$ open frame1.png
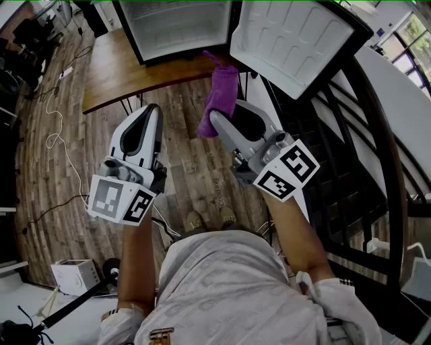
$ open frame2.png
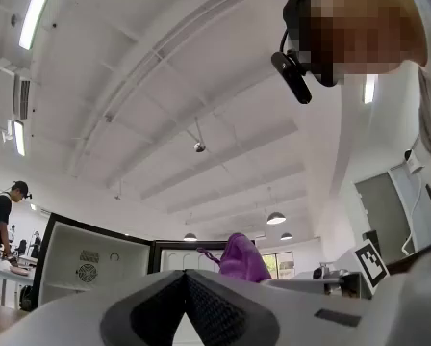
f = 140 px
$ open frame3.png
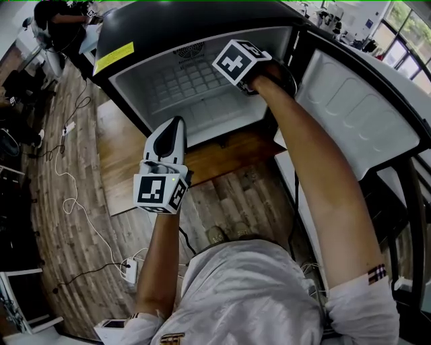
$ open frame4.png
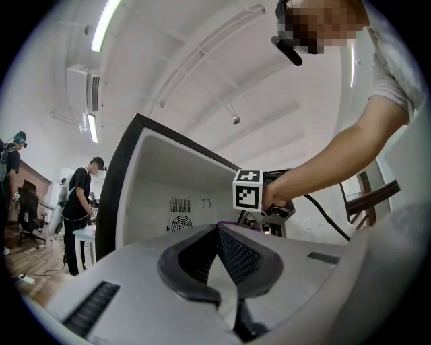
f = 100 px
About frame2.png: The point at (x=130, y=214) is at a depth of 4.43 metres.
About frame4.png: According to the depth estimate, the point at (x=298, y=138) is 3.36 metres from the camera.
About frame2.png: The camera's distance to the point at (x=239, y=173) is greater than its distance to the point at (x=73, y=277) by 3.88 metres.
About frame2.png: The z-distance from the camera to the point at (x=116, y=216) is 3.98 metres.
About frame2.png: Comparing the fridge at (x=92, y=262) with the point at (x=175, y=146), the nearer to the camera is the fridge at (x=92, y=262).
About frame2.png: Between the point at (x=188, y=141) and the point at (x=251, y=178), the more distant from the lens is the point at (x=251, y=178).
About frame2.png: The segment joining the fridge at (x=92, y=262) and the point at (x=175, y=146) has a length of 3.13 metres.
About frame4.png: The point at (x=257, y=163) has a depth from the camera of 4.61 metres.
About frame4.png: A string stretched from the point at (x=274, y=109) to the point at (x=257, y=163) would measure 2.54 metres.
